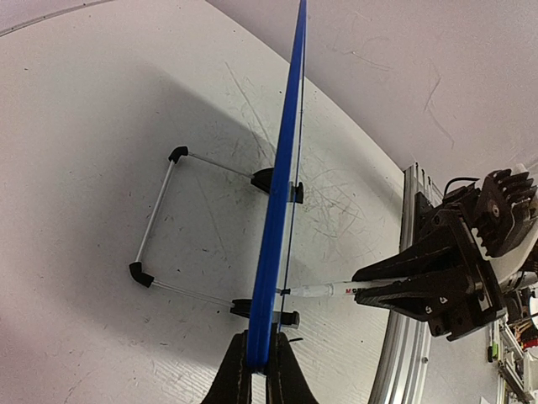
1. L/R offset to the marker from the tips? [inches]
Looks like 2.4 in right.
2. L/R offset to the small blue-framed whiteboard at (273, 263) from the tips? [inches]
Looks like 0.1 in right.
3. Robot, how far up or down in your own frame do you need to shift to line up with the small blue-framed whiteboard? [inches]
Just 1.5 in up.
4. How far does the camera sit from the small blue-framed whiteboard? [inches]
Around 3.1 in.
5. What's the range from the camera to the marker? [inches]
Roughly 7.2 in from the viewpoint.
